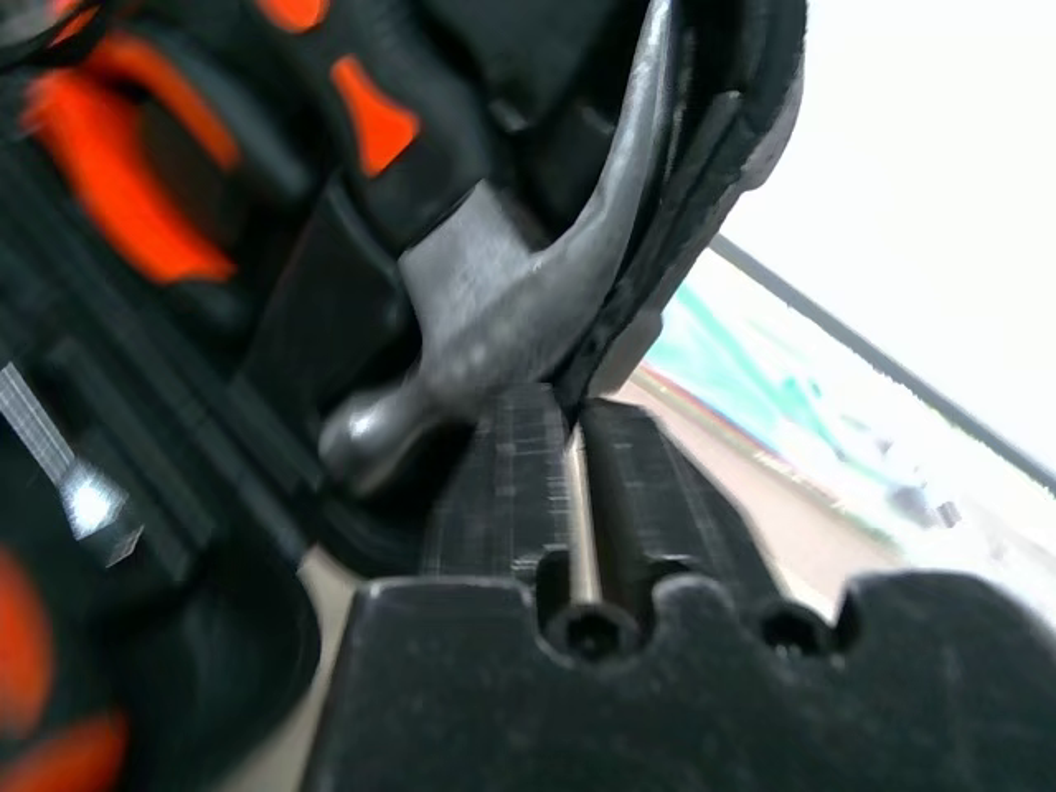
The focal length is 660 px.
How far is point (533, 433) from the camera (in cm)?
9.1
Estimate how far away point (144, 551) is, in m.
0.129
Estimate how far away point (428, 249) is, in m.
0.137
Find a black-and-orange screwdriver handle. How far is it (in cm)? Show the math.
Location: (408, 131)
Endpoints: (327, 124), (441, 60)
Size in pixels = sqrt((441 - 327)**2 + (124 - 60)**2) = 131 px
Real size ~ 3.0 cm
Depth = focal length * real size / size in pixels = 660 * 3.0 / 131 = 15.1 cm
